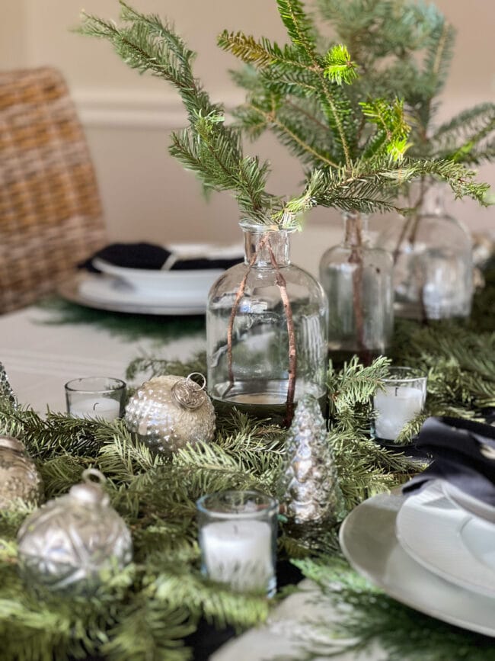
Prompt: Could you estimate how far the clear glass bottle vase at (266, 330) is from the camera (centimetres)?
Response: 129 cm

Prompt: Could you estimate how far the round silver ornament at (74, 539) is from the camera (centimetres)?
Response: 99 cm

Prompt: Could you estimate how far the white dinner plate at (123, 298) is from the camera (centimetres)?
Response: 177 cm

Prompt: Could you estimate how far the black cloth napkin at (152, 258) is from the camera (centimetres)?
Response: 181 cm

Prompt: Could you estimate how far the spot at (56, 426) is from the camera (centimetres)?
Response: 123 cm

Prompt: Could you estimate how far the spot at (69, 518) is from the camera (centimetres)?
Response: 100 cm

